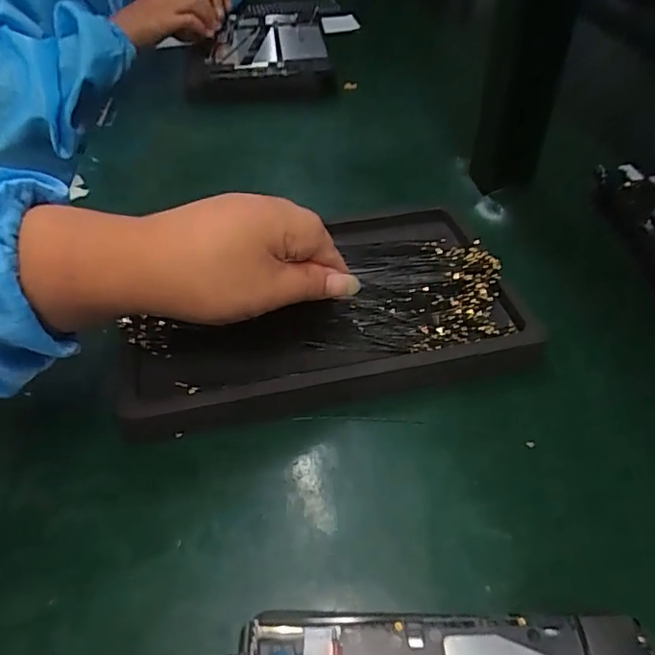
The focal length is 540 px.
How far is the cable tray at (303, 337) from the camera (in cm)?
34.7
